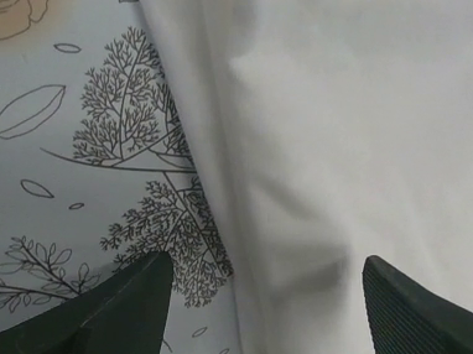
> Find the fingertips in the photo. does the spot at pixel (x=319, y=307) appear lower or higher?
lower
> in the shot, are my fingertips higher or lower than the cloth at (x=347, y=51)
lower
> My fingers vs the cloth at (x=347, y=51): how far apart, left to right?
right by 0.9 in
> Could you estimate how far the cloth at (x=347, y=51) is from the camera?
5.1 in
